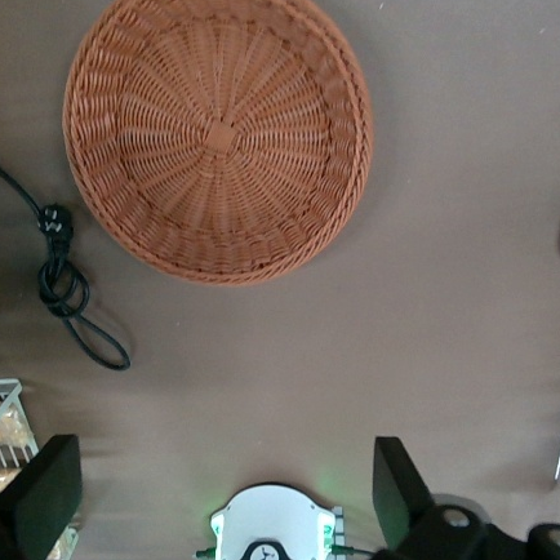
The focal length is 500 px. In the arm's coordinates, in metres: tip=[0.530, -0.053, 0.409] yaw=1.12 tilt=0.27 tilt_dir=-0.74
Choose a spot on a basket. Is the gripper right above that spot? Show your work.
Basket: pixel (220, 132)
Spot straight below the gripper: (282, 179)
Error right in the picture ≈ -0.062 m
Error up in the picture ≈ 0.049 m
Picture right, in the arm's axes = (cos(yaw), sin(yaw)) = (cos(1.12), sin(1.12)) = (0.436, 0.900)
Picture up, in the arm's axes = (-sin(yaw), cos(yaw)) = (-0.900, 0.436)
Move = error right × picture right + error up × picture up = -0.062 × (0.436, 0.900) + 0.049 × (-0.900, 0.436) = (-0.071, -0.034) m
Goal = tip + move = (0.530, -0.053) + (-0.071, -0.034) = (0.459, -0.087) m
Length of the move = √((-0.071)² + (-0.034)²) = 0.079 m
Lined up (within 0.02 m)? 0.079 ≥ 0.02, so no
